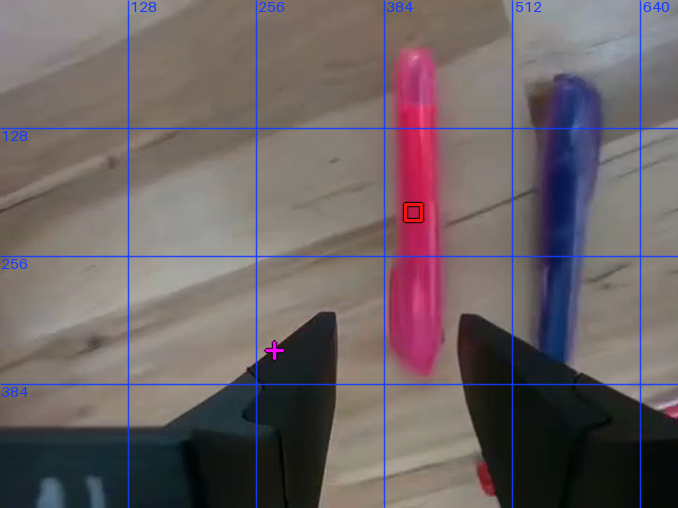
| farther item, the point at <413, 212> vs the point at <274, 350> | the point at <413, 212> |
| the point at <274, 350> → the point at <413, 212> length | 5.6 centimeters |
